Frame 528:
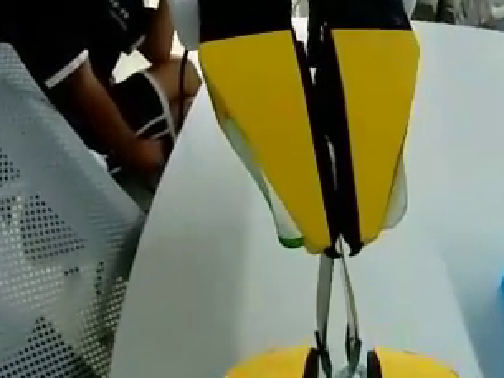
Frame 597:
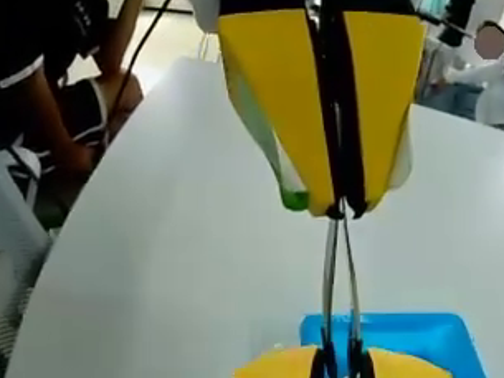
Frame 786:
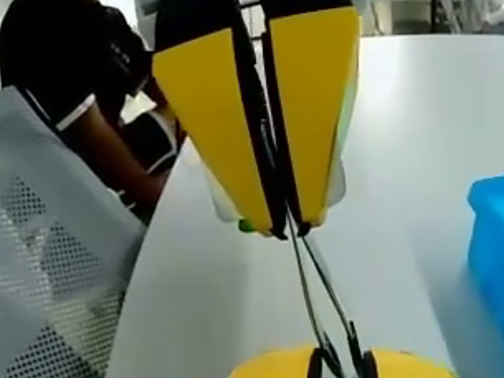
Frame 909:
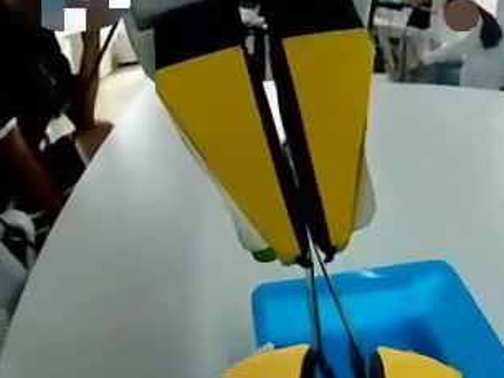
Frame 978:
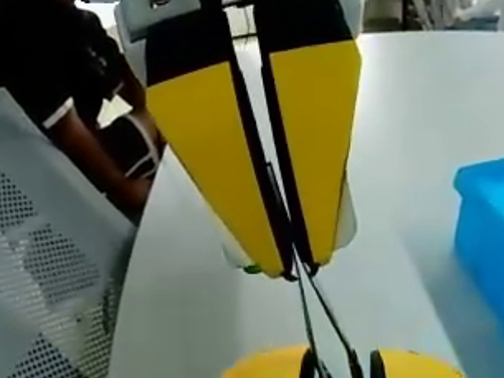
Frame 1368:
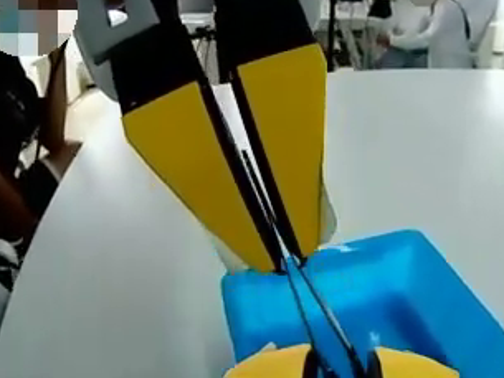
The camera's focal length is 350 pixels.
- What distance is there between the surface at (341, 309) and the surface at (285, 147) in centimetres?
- They're about 16.2 centimeters apart.
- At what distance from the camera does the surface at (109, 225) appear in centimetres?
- Its depth is about 32.9 centimeters.
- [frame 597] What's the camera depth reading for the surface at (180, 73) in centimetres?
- The surface at (180, 73) sits about 61.9 centimeters away.
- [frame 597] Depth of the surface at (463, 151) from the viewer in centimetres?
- Its depth is about 56.5 centimeters.
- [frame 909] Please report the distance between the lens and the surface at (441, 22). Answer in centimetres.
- 198.7 centimeters.
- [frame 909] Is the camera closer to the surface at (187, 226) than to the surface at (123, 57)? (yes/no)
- yes
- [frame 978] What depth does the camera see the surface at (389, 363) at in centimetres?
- Roughly 8.5 centimeters.
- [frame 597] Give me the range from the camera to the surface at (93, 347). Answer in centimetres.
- Depth: 21.5 centimeters.
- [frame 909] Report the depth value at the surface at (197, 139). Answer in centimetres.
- Close to 6.9 centimeters.
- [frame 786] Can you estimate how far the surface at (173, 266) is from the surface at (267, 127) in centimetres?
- It comes to 17.8 centimeters.
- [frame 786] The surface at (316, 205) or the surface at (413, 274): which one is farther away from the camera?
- The surface at (413, 274), I'd say.
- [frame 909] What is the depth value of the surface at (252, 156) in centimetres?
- 6.5 centimeters or so.
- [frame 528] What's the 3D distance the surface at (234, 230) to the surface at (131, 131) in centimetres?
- Straight line: 61.2 centimeters.
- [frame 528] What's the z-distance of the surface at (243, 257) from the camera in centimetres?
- Close to 20.1 centimeters.
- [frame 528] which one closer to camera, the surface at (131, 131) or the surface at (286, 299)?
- The surface at (286, 299) is nearer the lens.
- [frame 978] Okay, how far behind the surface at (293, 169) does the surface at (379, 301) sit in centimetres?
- Just about 10.1 centimeters.
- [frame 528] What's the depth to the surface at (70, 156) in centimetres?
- About 19.8 centimeters.
